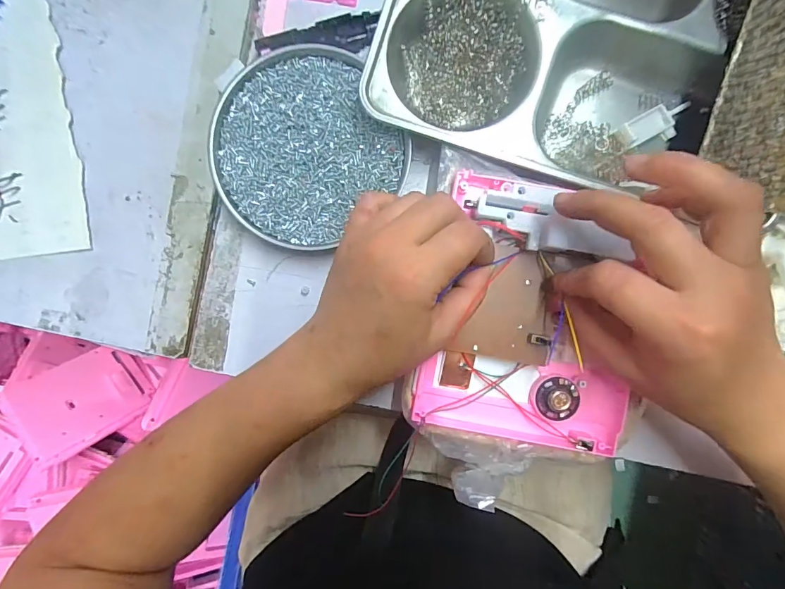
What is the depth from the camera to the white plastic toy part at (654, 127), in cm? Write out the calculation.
Opposite edges: (622, 137), (690, 103)
Physical span parallel to the image plane ~ 5.4 cm
Apparent span = sqrt((690 - 622)**2 + (137 - 103)**2) = 76 px
Focal length ~ 400 px
Depth = focal length * physical span / apparent span = 400 * 5.4 / 76 = 28.4 cm
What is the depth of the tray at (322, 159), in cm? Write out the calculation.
Opposite edges: (309, 44), (309, 250)
Physical span parallel to the image plane ~ 14.5 cm
Apparent span = 250 - 44 = 206 px
Depth = focal length * physical span / apparent span = 400 * 14.5 / 206 = 28.2 cm
